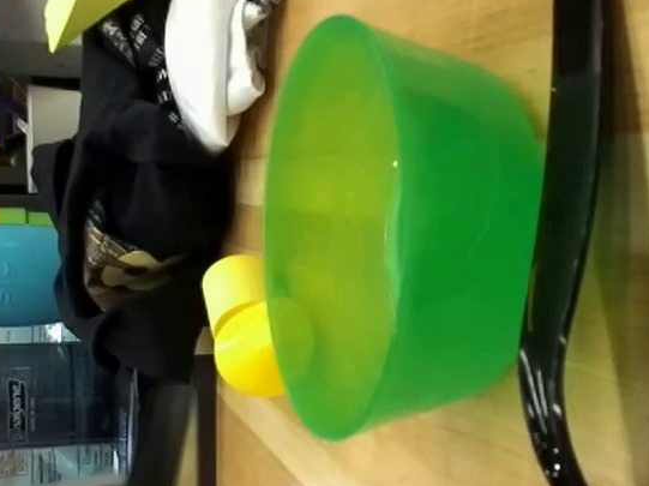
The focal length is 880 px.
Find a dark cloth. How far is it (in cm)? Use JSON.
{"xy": [131, 184], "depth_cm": 53.1}
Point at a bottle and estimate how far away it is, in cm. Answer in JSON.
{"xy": [19, 396], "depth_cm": 70.8}
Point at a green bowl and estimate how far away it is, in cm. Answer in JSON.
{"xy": [403, 156], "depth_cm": 19.8}
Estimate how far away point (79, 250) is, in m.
0.567
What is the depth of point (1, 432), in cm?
71.0
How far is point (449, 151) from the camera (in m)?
0.205
